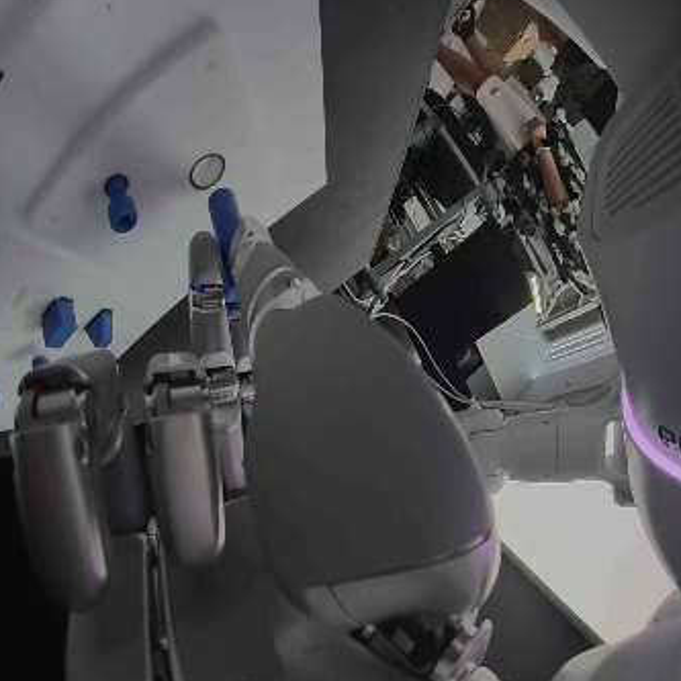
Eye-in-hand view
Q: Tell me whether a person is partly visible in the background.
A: Yes, part of a person can be seen in the background.
Q: Say the depth of the spot at column 506, row 242. Use millimeters. Tell me briefly.
A: About 1129 mm.
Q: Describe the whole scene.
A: A metallic grey robot hand reaches over a white surface where several small items lie. In the background there is a cluttered room with cables and equipment, and a person is partly visible at the top right.
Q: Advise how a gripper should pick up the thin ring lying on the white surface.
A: Pinch its rim gently.
Q: Please compute the straight-line distance between the short stud @ column 119, row 203 and the slim blue peg @ column 223, row 228. Use millimeters. Tell me briefly.
A: 53 mm or so.
Q: What distance separates the spot at column 268, row 56 from the camera in millimeters? Tell me briefly.
A: Depth: 104 mm.
Q: Who's closer to the camera, the slim blue peg @ column 223, row 228 or the short stud @ column 119, row 203? Tell me briefly.
A: The short stud, I think.
